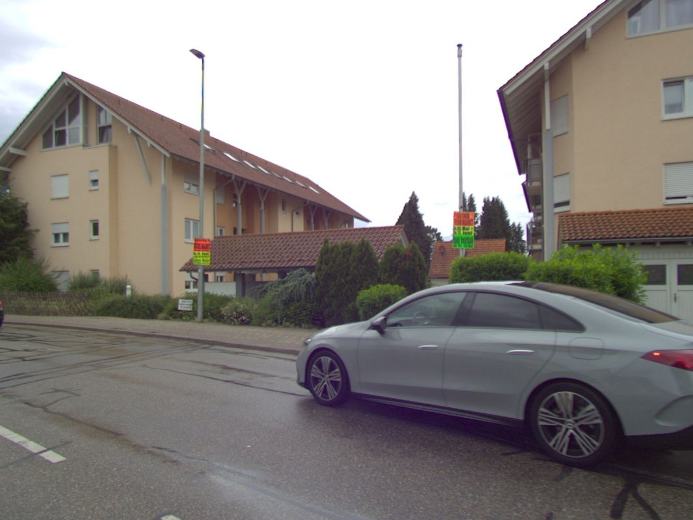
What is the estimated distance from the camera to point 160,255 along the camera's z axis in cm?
2793

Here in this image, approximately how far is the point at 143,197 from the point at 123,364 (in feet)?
30.1

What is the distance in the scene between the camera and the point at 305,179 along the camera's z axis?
5658 centimetres

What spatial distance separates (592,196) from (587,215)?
3.41m

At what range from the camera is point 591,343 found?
13.2ft

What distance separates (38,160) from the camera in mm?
30740

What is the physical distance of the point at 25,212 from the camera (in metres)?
31.0

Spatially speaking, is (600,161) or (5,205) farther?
(5,205)

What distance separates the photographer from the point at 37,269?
27351mm

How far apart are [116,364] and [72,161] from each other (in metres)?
11.7

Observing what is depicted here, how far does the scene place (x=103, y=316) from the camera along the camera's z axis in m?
21.0

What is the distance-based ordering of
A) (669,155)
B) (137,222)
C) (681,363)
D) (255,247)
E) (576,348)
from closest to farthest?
1. (681,363)
2. (576,348)
3. (669,155)
4. (255,247)
5. (137,222)

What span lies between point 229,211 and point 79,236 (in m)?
9.22

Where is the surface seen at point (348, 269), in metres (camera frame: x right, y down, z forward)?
(0.03, 0.28, 15.47)

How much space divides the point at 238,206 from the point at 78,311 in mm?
13981

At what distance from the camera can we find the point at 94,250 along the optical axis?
28.9 metres

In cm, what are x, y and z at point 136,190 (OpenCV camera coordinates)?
(-1179, -377, 2875)

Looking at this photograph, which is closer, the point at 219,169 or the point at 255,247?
the point at 255,247

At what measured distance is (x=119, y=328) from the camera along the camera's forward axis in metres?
16.1

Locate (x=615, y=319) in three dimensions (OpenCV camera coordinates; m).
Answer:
(2.06, 0.44, 4.04)

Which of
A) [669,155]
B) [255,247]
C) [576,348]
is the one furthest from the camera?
[255,247]

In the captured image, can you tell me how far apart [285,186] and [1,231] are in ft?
62.6

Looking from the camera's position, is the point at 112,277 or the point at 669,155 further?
the point at 112,277
